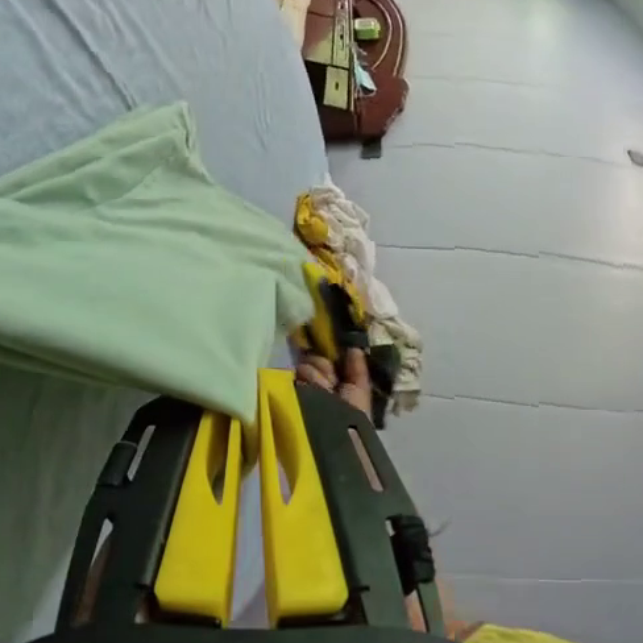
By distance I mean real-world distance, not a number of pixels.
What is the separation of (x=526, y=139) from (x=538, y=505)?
1666 mm

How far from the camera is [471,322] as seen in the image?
144.2 cm

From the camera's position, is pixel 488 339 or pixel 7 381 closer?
pixel 7 381

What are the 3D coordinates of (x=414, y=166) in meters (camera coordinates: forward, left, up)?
(1.722, -0.460, 0.743)

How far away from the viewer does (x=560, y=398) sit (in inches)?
50.65

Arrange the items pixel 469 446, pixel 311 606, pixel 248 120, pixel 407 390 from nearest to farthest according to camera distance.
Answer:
pixel 311 606, pixel 248 120, pixel 407 390, pixel 469 446

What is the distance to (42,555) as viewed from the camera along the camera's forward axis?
0.193 metres

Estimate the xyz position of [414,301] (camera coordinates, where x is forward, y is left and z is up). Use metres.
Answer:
(1.515, -0.379, 0.088)

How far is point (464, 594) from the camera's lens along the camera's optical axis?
1101 mm

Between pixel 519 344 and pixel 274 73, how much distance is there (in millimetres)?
1245

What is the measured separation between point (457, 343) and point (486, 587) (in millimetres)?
937

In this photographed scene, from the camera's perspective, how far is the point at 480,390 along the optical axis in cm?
135.0

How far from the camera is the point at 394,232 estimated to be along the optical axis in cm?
163.1

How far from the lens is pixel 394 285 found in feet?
5.092

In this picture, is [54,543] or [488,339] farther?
[488,339]

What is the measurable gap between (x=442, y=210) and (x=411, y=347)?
84.2cm

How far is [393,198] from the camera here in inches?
66.42

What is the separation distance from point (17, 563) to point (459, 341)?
147.2cm

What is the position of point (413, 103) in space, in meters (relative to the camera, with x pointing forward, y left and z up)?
(1.855, -0.531, 1.183)

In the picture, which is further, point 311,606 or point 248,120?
point 248,120

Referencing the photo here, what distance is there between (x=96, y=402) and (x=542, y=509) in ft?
4.934

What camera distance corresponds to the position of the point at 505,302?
1443 millimetres

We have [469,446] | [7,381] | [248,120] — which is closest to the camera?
[7,381]
